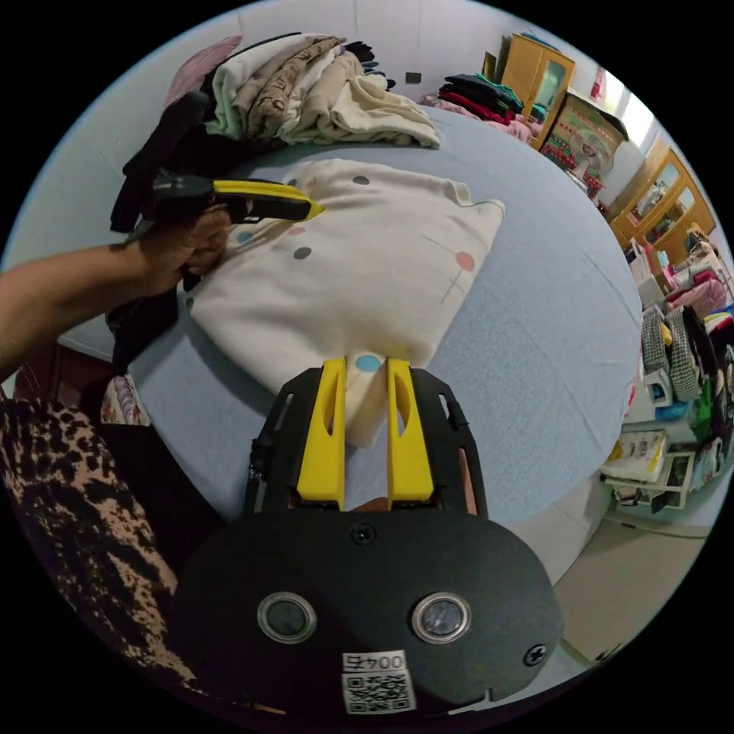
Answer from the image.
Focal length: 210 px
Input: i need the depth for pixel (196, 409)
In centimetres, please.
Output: That's 19.5 cm.
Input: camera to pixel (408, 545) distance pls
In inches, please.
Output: Its depth is about 1.7 in.
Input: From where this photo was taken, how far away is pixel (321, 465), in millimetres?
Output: I'd say 68 mm.
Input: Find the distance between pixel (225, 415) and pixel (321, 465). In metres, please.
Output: It's about 0.182 m.
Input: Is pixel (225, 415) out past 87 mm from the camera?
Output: yes
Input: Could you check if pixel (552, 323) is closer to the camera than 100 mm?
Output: no
